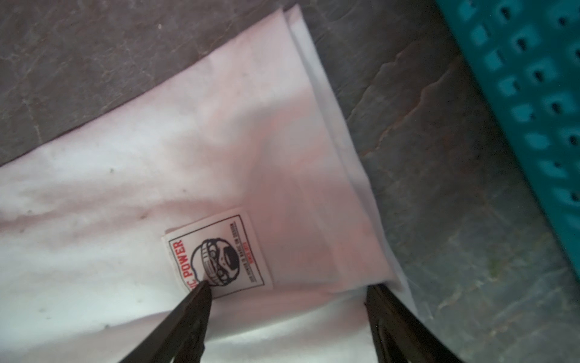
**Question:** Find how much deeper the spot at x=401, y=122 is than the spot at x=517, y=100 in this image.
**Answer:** approximately 2.4 centimetres

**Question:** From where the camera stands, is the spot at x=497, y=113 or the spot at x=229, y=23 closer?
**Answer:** the spot at x=497, y=113

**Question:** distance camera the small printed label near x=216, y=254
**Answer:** approximately 10.1 centimetres

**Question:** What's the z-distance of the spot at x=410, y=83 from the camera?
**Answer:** approximately 9.8 centimetres

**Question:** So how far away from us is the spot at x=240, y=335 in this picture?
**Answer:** approximately 10.1 centimetres

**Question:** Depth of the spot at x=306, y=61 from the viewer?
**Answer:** approximately 10.0 centimetres

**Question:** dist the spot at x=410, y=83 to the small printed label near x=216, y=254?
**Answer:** approximately 12.3 centimetres

